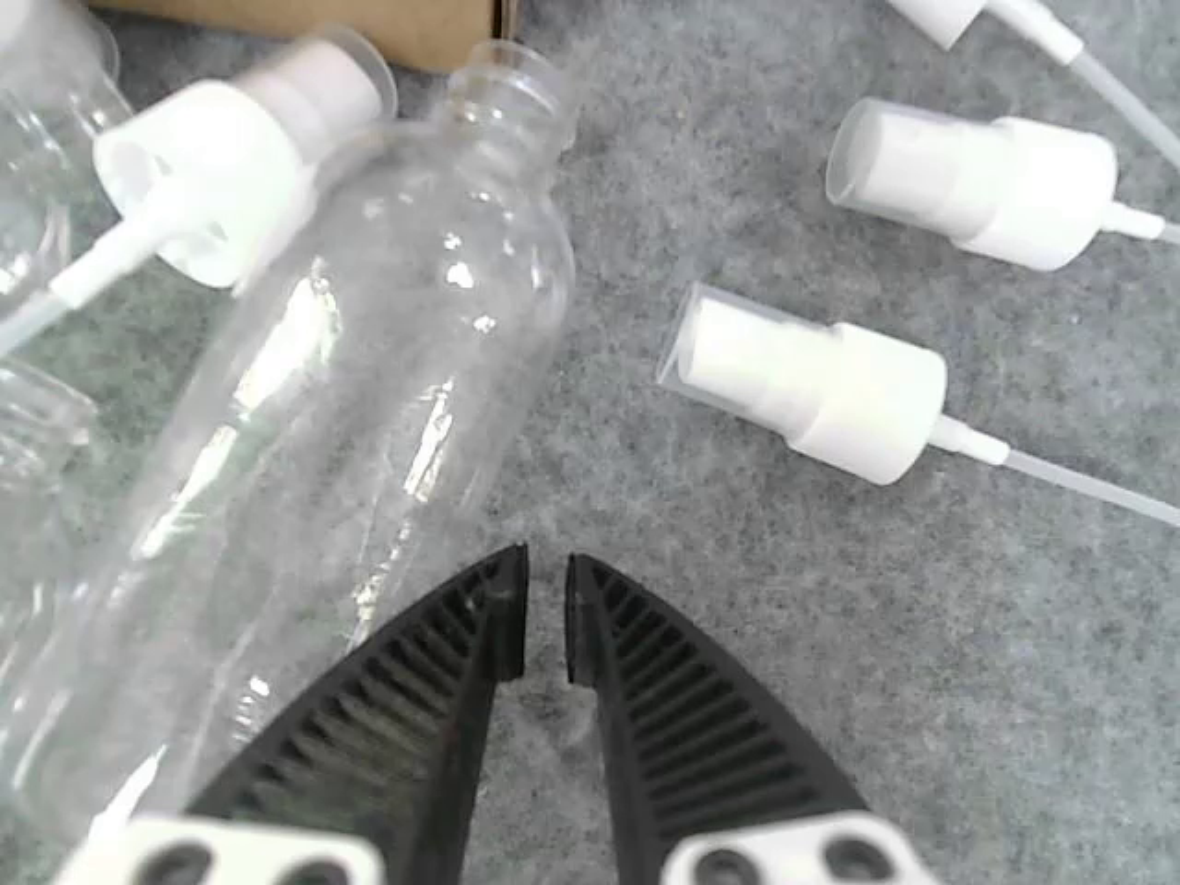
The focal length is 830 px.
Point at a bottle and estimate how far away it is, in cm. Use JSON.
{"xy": [351, 413], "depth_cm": 13.6}
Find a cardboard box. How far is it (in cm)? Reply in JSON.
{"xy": [428, 35], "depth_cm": 13.7}
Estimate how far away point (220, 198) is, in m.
0.121
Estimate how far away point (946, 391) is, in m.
0.152
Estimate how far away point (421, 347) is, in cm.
13.9
